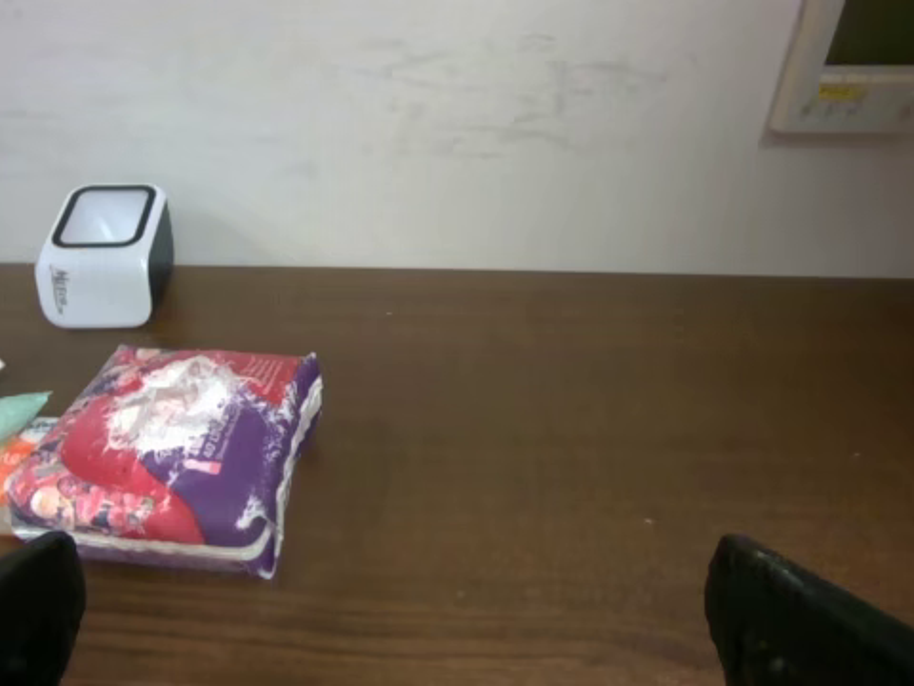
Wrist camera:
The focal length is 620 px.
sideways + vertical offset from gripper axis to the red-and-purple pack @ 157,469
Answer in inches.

left: 4.1 in and down: 3.8 in

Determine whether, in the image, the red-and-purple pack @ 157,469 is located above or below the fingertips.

above

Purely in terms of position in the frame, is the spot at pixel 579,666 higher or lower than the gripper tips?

lower

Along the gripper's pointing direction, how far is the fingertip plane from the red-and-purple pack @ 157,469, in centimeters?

15.4 cm

